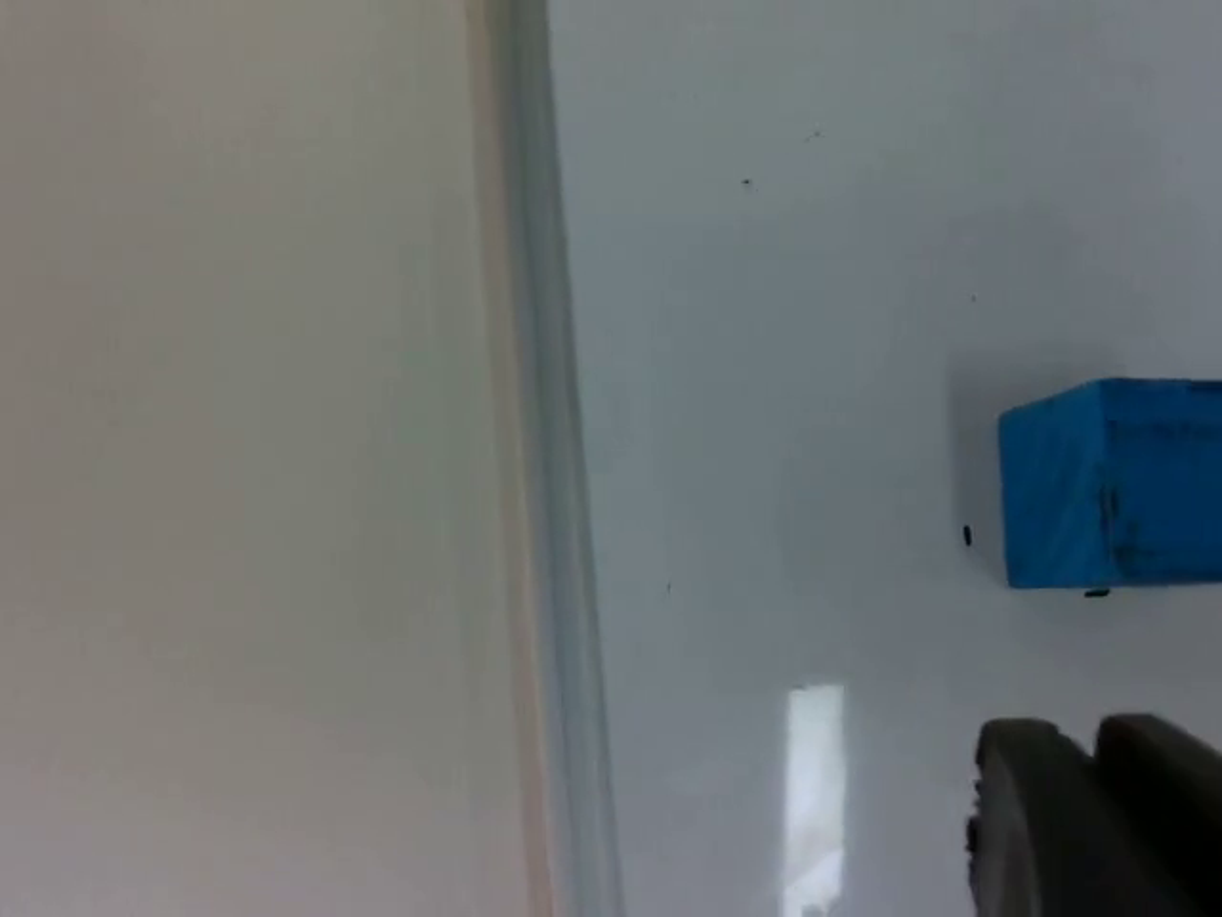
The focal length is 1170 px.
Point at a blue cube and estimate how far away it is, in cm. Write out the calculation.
Location: (1112, 482)
Edges: (1109, 379), (1109, 587)
Span in the image = 587 − 379 = 208 px
Real span ≈ 5.0 cm
Distance from the camera = focal length × real span ÷ span in the image = 1170 × 5.0 ÷ 208 = 28.1 cm
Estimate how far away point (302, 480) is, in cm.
29.7
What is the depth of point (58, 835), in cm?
27.2
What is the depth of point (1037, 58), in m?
0.362
